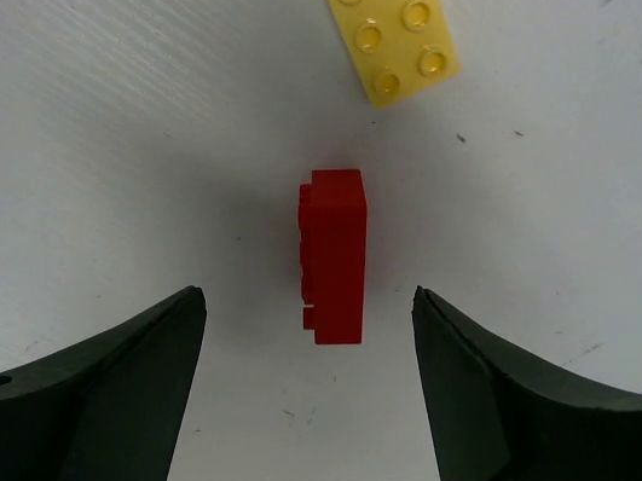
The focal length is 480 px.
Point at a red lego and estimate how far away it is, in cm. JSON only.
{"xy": [331, 207], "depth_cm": 15.7}
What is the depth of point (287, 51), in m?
0.160
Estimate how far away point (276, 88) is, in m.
0.167
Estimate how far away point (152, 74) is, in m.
0.163
